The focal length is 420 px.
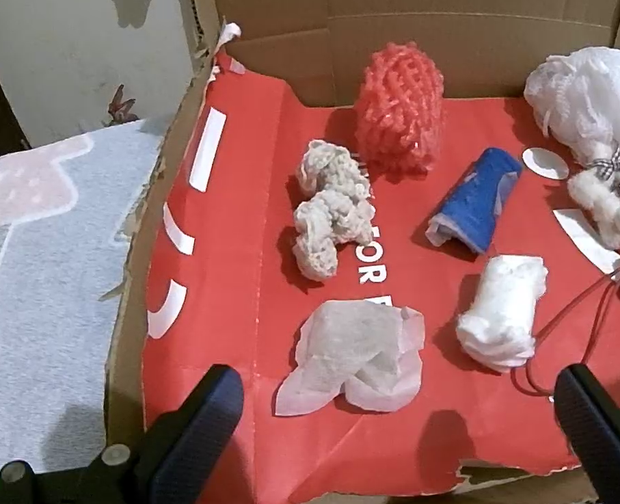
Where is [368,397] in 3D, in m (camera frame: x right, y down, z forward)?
(0.019, 0.052, 0.143)

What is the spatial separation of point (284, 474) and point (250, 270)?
0.085 metres

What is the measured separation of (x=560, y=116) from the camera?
208 millimetres

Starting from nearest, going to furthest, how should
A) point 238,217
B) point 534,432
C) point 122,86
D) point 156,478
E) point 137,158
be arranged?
point 156,478
point 534,432
point 238,217
point 137,158
point 122,86

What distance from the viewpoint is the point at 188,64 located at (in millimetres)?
1107

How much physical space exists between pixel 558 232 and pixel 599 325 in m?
0.057

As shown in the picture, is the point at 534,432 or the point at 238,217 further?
the point at 238,217

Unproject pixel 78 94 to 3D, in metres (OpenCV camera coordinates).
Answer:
(-0.770, -0.487, 1.137)

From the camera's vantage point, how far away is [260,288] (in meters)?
0.178

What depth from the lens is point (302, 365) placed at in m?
0.150

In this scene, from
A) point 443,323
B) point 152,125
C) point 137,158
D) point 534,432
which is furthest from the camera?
point 152,125

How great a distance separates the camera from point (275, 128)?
23.6 cm

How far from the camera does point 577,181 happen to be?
18.2 centimetres

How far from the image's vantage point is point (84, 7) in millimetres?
919

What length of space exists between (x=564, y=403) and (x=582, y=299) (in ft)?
0.321

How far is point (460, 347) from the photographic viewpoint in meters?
0.161

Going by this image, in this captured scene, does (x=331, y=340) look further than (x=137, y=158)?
No

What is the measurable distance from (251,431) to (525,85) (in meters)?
0.285

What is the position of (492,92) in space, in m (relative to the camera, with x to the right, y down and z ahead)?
(0.128, -0.118, 0.269)

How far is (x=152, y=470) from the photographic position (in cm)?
7.0

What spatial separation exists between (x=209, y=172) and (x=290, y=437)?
0.127 meters

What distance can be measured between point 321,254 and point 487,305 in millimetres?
69

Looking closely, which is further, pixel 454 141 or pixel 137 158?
pixel 137 158
